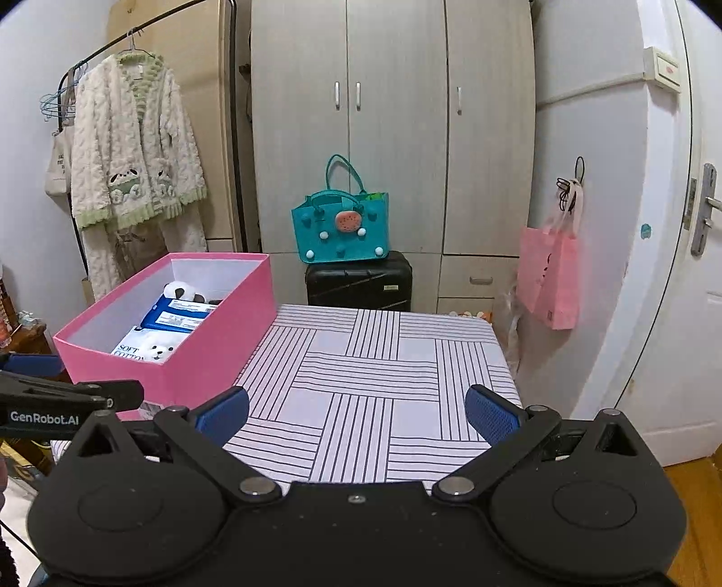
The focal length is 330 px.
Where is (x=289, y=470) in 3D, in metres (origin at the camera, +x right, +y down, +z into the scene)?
(-0.064, 0.152, 0.296)

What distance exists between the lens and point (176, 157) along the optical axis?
3.479 feet

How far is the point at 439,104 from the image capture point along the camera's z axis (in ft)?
3.26

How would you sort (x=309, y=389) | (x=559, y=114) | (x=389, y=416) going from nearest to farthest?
(x=389, y=416) < (x=309, y=389) < (x=559, y=114)

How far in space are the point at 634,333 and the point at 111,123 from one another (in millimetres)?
1660

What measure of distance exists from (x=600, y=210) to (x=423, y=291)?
2.610ft

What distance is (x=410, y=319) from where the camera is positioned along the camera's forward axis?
1.809 feet

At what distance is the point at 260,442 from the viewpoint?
0.33m

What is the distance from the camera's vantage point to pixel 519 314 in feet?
3.97

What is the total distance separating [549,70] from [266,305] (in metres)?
1.27

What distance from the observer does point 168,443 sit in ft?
0.23

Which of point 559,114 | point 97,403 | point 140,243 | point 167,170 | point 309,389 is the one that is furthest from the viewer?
point 140,243

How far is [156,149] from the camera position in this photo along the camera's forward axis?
96.7 cm

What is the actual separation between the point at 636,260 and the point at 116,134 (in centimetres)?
152.5

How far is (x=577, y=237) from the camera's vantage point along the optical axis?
0.80 m

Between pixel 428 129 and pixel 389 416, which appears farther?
pixel 428 129

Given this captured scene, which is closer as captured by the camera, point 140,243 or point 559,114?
point 559,114

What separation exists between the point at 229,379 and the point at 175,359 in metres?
0.12

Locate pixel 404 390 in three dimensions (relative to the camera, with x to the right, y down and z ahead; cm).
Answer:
(6.1, 9.3, 40.0)

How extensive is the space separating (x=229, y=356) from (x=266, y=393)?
0.06 m

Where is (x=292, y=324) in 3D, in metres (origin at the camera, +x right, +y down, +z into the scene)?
(-0.102, 0.017, 0.538)

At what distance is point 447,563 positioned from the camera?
0.04 m

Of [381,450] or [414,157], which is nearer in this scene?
[381,450]
